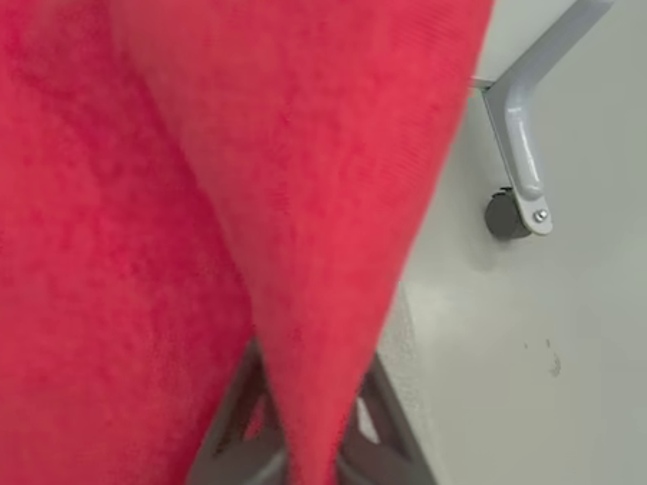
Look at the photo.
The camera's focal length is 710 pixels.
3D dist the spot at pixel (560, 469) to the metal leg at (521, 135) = 0.403 meters.
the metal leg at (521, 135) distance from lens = 0.901 meters.
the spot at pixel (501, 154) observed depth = 0.907 meters.
